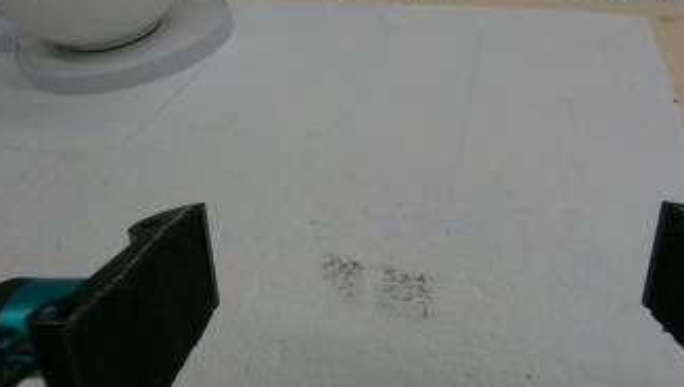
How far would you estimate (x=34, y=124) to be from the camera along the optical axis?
0.322 m

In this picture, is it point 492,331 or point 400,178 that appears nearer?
point 492,331

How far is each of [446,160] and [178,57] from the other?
0.726 ft

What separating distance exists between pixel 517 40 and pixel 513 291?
0.221m

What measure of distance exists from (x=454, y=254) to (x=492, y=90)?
13.5 centimetres

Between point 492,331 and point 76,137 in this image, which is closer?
point 492,331

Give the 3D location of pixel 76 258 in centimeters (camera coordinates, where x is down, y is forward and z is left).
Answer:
(3.1, 22.8, 12.6)

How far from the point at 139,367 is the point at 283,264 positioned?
14.0cm

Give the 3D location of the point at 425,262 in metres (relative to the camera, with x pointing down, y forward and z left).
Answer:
(0.031, 0.199, -0.037)

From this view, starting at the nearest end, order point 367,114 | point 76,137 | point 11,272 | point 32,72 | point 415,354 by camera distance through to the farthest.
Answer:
point 415,354 → point 11,272 → point 367,114 → point 76,137 → point 32,72

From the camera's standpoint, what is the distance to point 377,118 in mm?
280

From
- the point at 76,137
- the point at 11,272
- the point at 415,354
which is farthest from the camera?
the point at 76,137

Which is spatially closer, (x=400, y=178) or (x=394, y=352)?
(x=394, y=352)

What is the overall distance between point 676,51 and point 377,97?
238 mm

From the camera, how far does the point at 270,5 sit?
16.81 inches

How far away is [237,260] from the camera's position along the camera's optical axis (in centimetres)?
21.4

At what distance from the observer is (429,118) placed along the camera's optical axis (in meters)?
0.274

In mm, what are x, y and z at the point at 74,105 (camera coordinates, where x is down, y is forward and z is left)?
(-61, 335, 186)

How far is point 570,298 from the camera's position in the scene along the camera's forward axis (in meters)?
0.177

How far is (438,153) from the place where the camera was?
0.250 meters

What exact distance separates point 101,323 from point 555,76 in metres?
0.303

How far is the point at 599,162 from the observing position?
9.07 inches

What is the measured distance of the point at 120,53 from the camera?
35.5 centimetres
